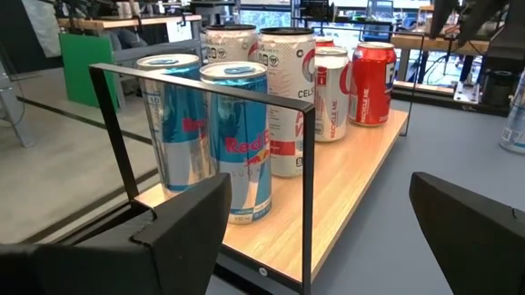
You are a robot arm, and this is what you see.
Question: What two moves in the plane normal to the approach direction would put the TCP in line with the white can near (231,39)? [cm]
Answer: Left: 7.4 centimeters, up: 4.5 centimeters

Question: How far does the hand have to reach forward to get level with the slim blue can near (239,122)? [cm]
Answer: Approximately 11.4 centimeters

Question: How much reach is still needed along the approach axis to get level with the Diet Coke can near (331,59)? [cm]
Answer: Approximately 28.3 centimeters

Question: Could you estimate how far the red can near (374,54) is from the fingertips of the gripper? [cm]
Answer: Approximately 35.4 centimeters

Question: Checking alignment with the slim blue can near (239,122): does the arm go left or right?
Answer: Left

